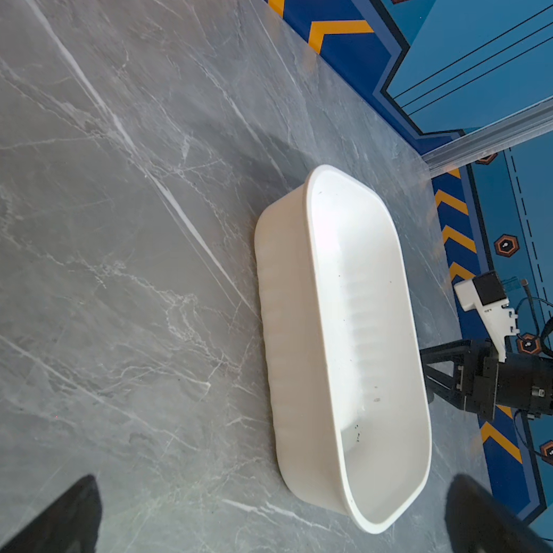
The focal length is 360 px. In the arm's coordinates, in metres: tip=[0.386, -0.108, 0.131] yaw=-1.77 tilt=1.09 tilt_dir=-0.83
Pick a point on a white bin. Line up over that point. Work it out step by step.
White bin: at (351, 416)
Going straight down, the gripper lands at: (82, 469)
Error right in the image ~ 0.251 m
Error up in the image ~ 0.024 m
Image right, in the arm's axes = (cos(yaw), sin(yaw)) = (cos(-1.77), sin(-1.77)) = (-0.198, -0.980)
Image up, in the arm's axes = (-sin(yaw), cos(yaw)) = (0.980, -0.198)
Move = error right * image right + error up * image up = 0.251 * (-0.198, -0.980) + 0.024 * (0.980, -0.198) = (-0.026, -0.251) m
New position = tip + move = (0.386, -0.108) + (-0.026, -0.251) = (0.360, -0.359) m
Length of the move = sqrt((-0.026)**2 + (-0.251)**2) = 0.252 m
Lined up to begin with (within 0.02 m)? 0.252 >= 0.02, so no
